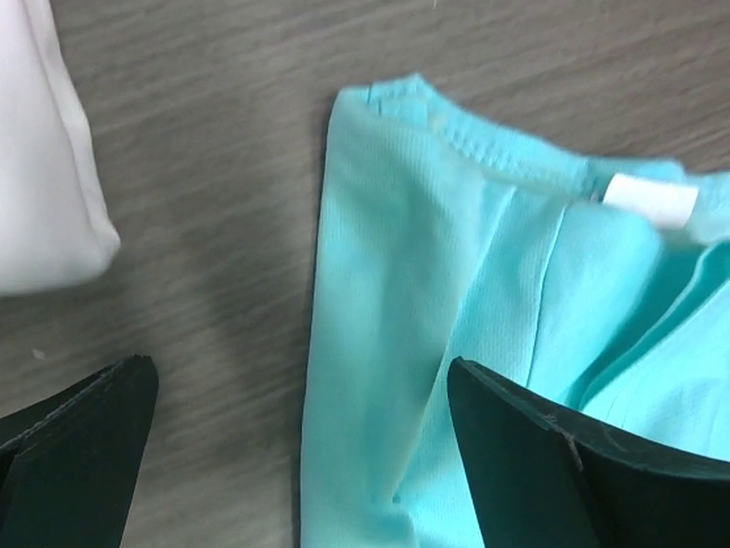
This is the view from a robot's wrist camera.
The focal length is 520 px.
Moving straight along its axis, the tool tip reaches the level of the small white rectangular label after 5.4 cm.
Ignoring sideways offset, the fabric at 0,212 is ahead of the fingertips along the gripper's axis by 0.9 cm.
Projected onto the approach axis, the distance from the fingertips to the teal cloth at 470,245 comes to 3.1 cm.
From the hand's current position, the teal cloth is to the right.
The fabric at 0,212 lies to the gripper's left.
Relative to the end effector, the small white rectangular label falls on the right.
